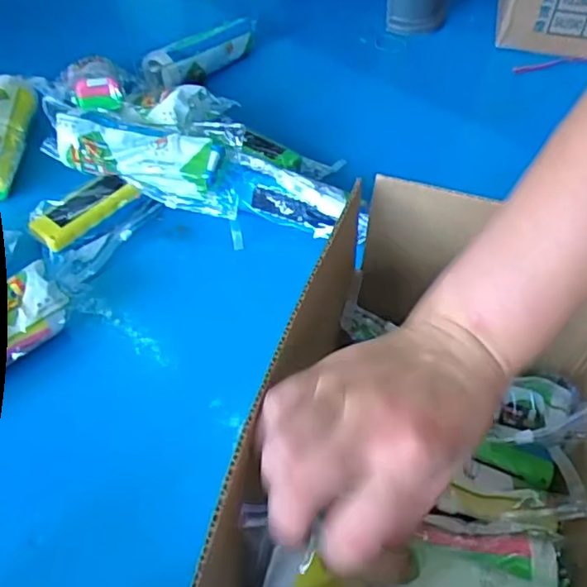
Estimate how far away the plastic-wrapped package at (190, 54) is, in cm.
79.3
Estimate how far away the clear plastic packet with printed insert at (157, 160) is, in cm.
59.0
